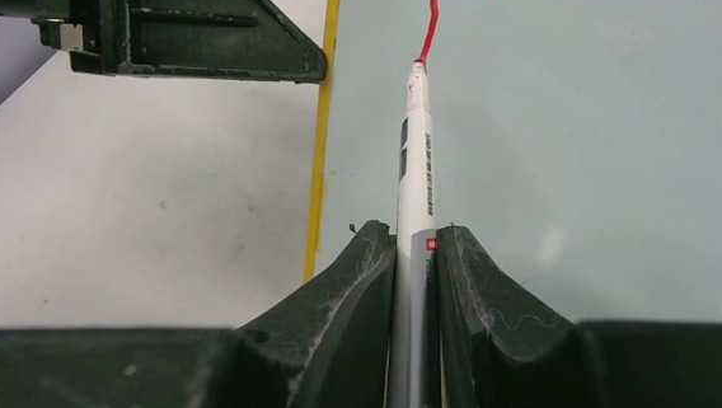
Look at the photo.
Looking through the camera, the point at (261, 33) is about 236 mm away.
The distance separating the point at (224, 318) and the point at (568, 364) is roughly 357 mm.
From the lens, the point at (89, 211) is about 444 mm away.
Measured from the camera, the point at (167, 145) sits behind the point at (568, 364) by 424 mm.
